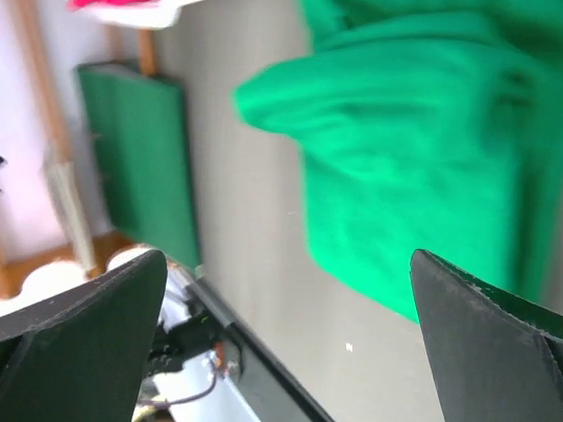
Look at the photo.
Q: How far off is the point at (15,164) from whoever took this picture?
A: Roughly 72.3 cm.
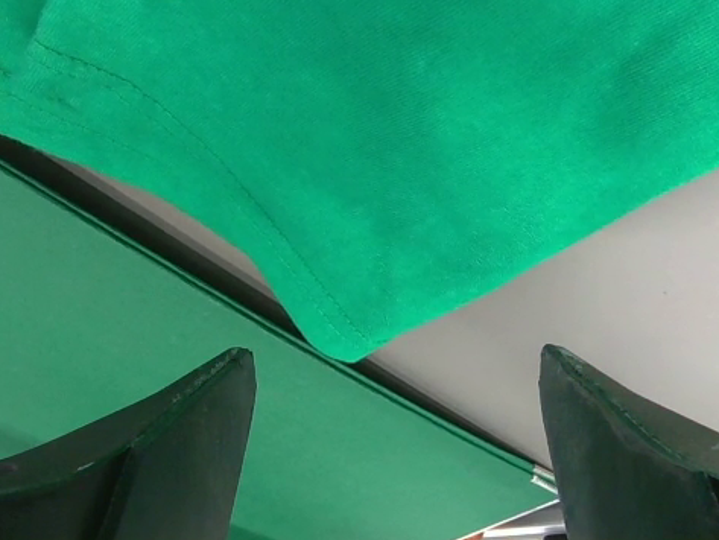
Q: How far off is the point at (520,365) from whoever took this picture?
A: Roughly 22.1 cm.
